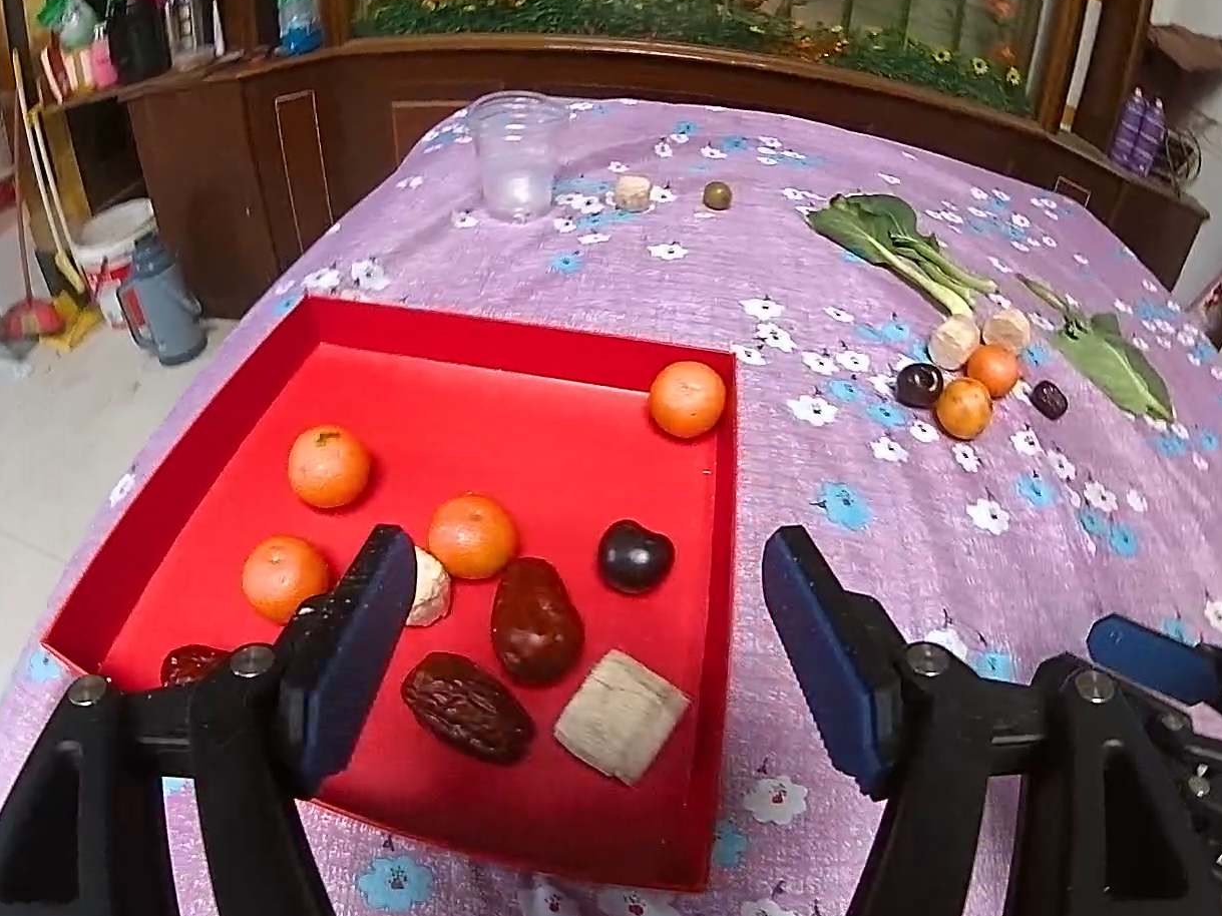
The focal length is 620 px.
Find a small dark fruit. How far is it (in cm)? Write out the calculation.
Location: (634, 557)
Edges: (599, 543), (666, 575)
Span in pixels = sqrt((666 - 599)^2 + (575 - 543)^2) = 74 px
Real span: about 2.7 cm
Distance from the camera = focal length * real span / span in pixels = 620 * 2.7 / 74 = 22.6 cm
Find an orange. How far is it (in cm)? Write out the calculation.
Location: (472, 535)
Edges: (441, 505), (502, 566)
Span in pixels = sqrt((502 - 441)^2 + (566 - 505)^2) = 86 px
Real span: about 3.2 cm
Distance from the camera = focal length * real span / span in pixels = 620 * 3.2 / 86 = 23.1 cm
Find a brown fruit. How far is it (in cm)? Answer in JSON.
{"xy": [450, 694], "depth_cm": 16.6}
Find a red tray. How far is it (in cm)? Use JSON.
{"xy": [533, 417], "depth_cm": 29.7}
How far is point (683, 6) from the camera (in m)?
1.224
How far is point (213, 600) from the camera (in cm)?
20.1
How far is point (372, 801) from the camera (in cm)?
15.2
